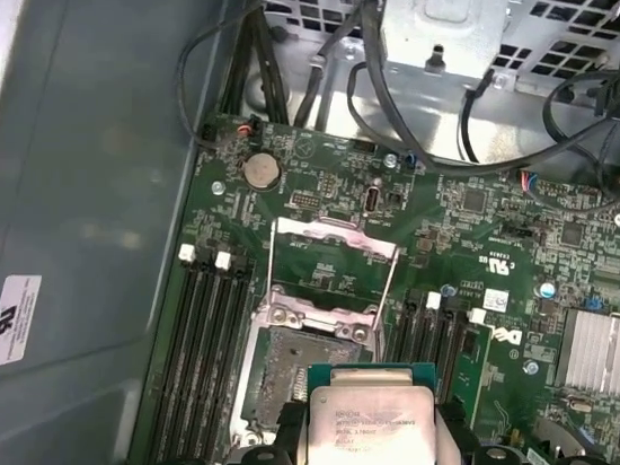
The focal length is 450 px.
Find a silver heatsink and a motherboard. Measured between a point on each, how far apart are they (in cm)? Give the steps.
Silver heatsink: at (608, 351), depth ≈ 23.9 cm
Motherboard: at (324, 249), depth ≈ 25.6 cm
Offset in the image plane ≈ 16.3 cm
Depth offset = 25.6 − 23.9 = 1.7 cm
Distance = √(offset in the image plane² + depth offset²) = √(16.3² + 1.7²) = 16.4 cm
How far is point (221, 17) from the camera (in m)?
0.257
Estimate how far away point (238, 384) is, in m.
0.251
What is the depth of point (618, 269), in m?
0.252
